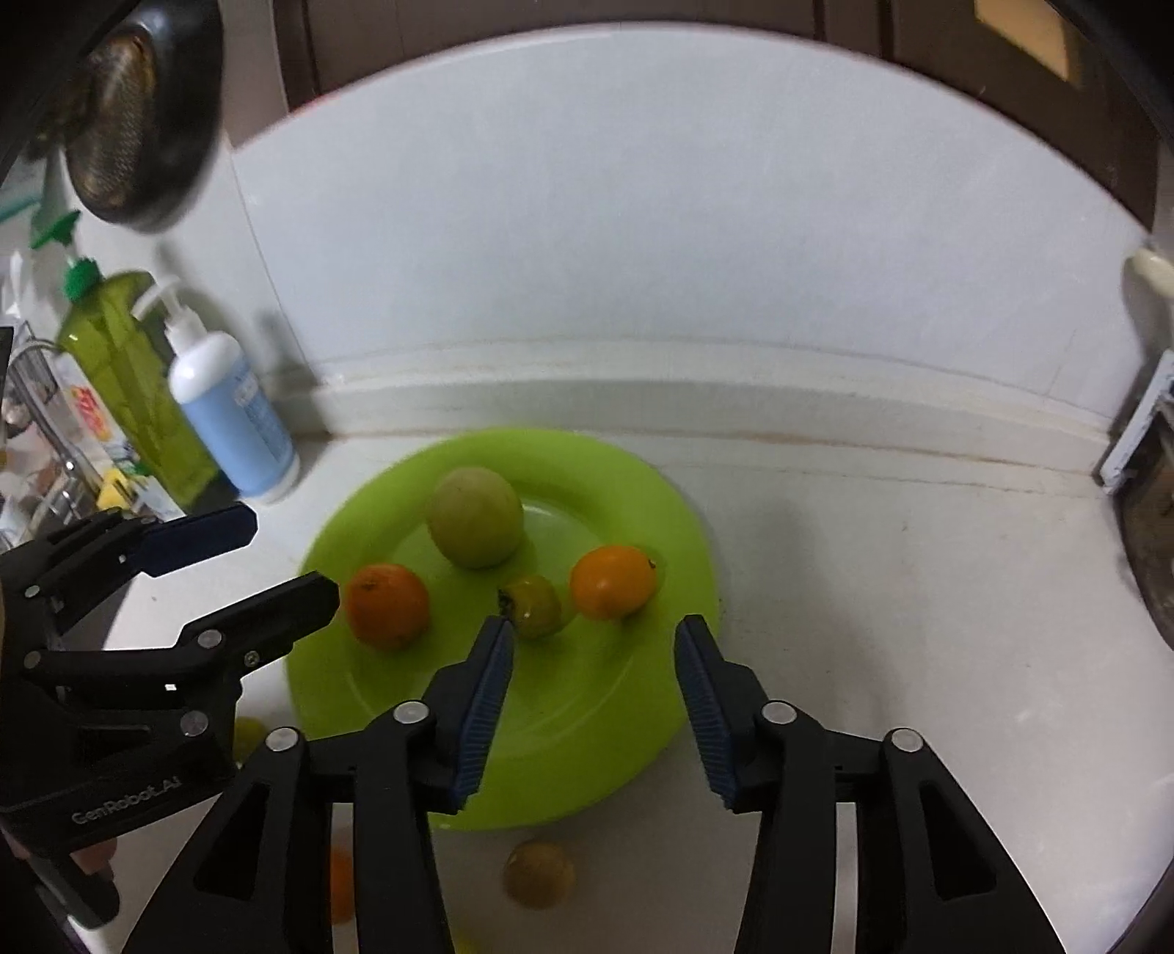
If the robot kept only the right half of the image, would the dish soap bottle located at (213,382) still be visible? no
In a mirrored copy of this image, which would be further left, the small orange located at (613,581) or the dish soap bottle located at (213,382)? the small orange
